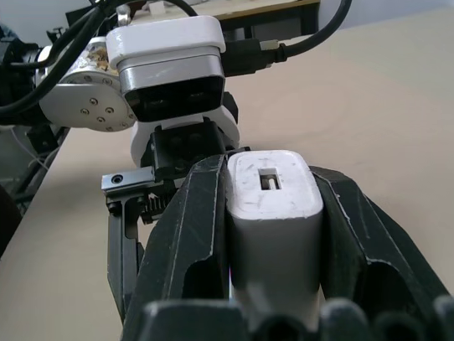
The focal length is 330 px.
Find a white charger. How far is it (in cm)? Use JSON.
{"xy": [275, 224], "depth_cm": 7.0}
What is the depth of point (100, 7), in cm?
14.5
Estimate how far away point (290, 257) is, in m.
0.073
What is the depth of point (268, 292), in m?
0.078
